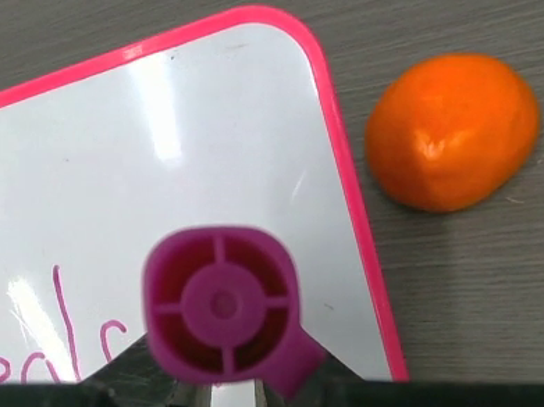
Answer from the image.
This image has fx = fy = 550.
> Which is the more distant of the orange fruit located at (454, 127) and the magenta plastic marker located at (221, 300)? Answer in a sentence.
Measured from the camera, the farther of the orange fruit located at (454, 127) and the magenta plastic marker located at (221, 300) is the orange fruit.
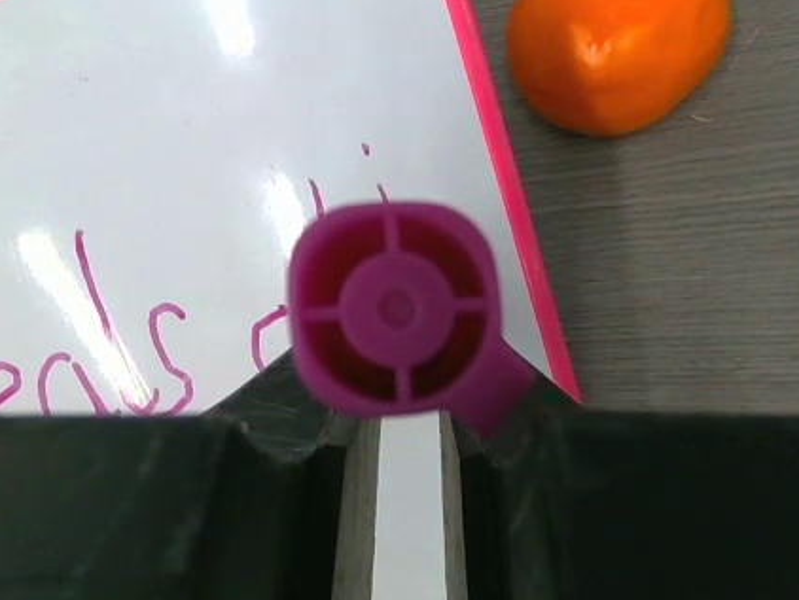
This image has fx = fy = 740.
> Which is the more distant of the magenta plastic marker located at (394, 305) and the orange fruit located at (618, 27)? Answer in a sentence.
Measured from the camera, the farther of the magenta plastic marker located at (394, 305) and the orange fruit located at (618, 27) is the orange fruit.
